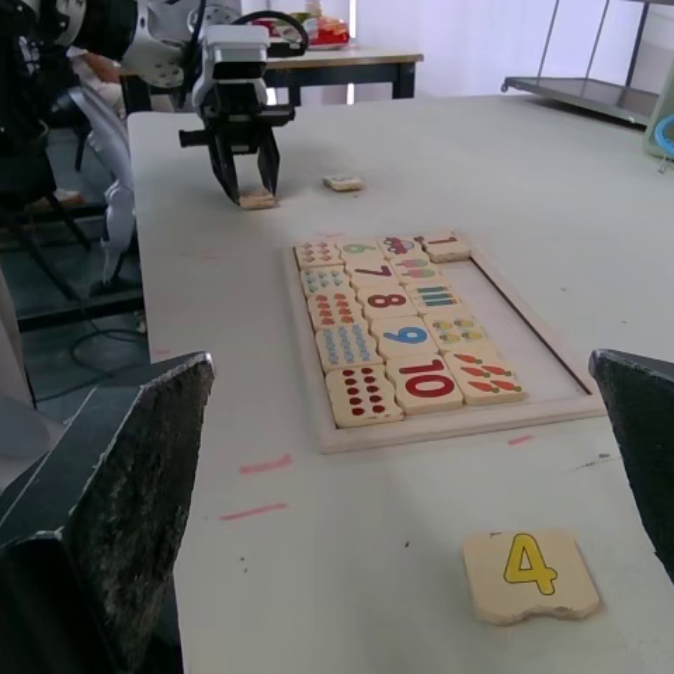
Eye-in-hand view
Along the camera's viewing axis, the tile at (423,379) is 24.7 cm out.
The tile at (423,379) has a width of 2.6 cm.
